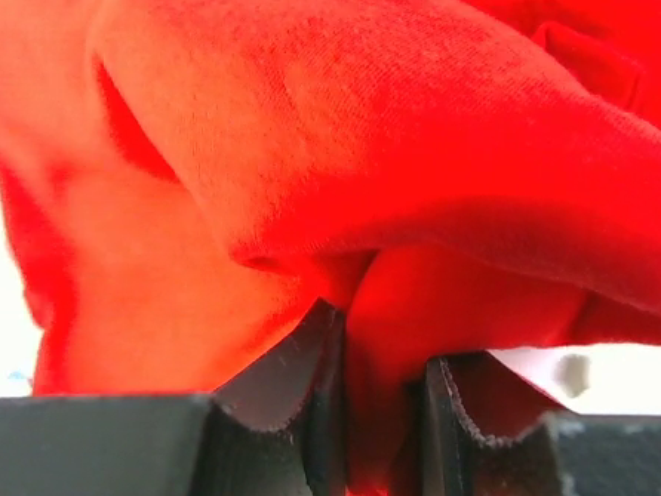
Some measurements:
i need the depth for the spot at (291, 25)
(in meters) 0.10 meters
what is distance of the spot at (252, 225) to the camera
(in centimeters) 11 centimeters
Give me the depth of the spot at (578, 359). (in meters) 0.20 meters
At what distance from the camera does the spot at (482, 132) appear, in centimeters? 8 centimeters
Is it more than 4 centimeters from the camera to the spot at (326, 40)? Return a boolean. true
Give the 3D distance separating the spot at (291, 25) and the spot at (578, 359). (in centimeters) 16 centimeters
